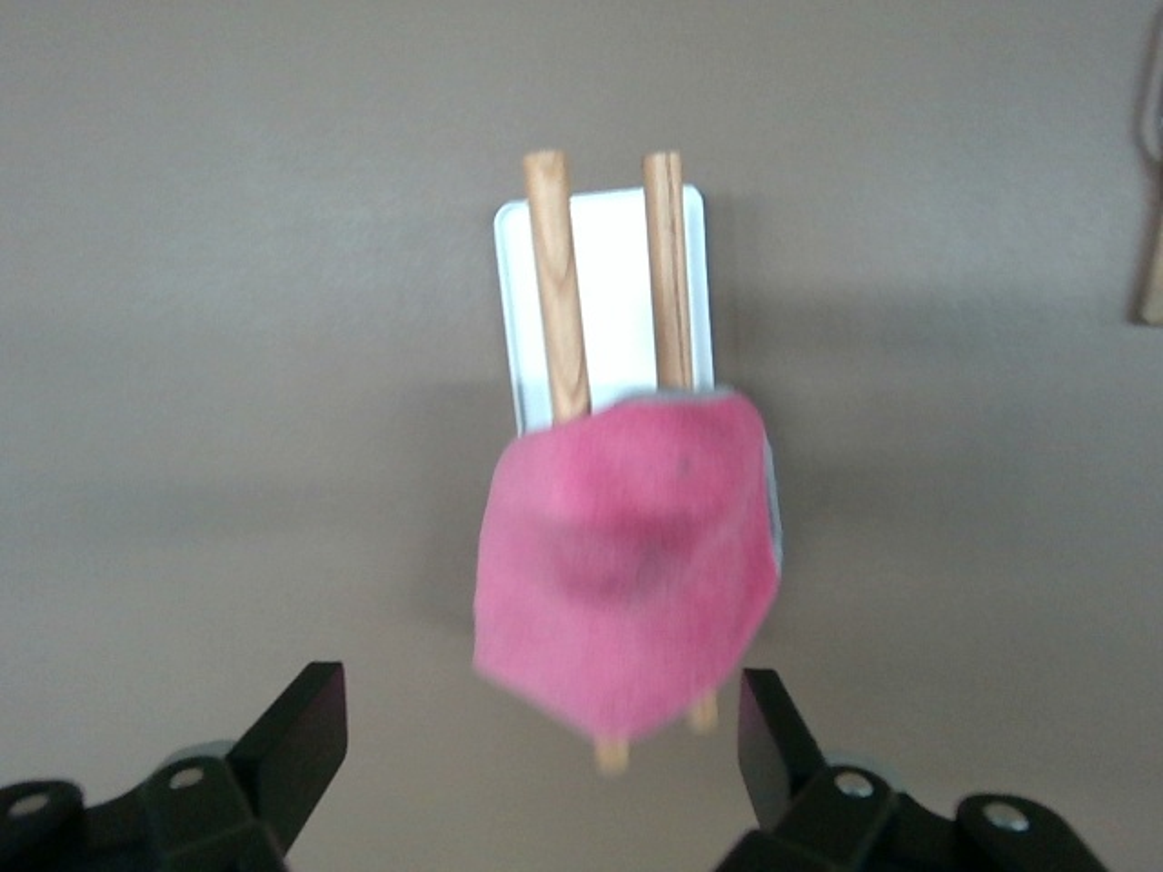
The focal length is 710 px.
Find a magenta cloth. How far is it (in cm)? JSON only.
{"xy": [627, 573], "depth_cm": 26.8}
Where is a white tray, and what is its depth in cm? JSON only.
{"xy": [611, 255], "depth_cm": 36.4}
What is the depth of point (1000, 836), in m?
0.093
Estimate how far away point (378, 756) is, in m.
0.438
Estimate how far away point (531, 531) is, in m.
0.270
